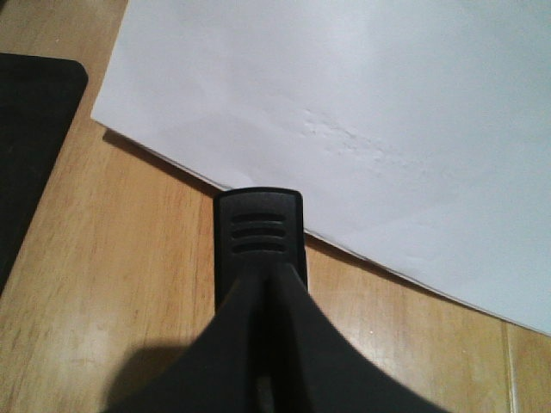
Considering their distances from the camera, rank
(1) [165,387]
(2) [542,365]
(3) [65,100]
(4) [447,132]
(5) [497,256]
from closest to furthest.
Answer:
(1) [165,387] < (2) [542,365] < (5) [497,256] < (4) [447,132] < (3) [65,100]

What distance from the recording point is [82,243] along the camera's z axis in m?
0.24

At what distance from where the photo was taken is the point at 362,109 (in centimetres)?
25.7

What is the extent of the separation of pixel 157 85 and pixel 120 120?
0.099 ft

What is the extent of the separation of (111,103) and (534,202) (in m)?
0.24

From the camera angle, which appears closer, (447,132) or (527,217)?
(527,217)

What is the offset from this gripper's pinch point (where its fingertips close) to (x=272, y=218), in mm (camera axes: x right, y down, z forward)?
(2, -20, 20)

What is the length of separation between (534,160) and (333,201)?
11.5cm

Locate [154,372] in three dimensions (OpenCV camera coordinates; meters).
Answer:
(-0.053, 0.089, 0.208)

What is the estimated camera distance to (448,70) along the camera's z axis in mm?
270

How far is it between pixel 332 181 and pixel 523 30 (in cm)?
17.2

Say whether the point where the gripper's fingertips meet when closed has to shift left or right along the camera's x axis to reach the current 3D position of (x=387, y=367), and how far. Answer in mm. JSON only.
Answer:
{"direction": "right", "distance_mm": 57}

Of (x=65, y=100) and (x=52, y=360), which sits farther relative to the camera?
(x=65, y=100)

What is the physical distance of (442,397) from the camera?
19.5cm

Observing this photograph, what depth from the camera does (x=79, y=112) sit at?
27.7 cm

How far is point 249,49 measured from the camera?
10.39 inches

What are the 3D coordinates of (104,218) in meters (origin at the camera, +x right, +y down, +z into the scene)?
(-0.091, 0.017, 0.243)

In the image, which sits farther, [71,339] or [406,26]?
[406,26]

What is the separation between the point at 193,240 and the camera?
0.767 feet

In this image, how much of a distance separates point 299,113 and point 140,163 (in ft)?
0.33

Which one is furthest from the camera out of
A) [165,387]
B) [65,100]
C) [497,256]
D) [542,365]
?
[65,100]

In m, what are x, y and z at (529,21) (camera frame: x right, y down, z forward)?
(0.178, -0.112, 0.286)

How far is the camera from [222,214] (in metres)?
0.14

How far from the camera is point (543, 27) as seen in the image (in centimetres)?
28.3

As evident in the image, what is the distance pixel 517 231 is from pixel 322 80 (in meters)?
0.14

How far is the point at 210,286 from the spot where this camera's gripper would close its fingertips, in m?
0.11

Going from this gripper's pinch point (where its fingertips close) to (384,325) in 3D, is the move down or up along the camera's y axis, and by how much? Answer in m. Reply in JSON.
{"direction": "down", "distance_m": 0.037}
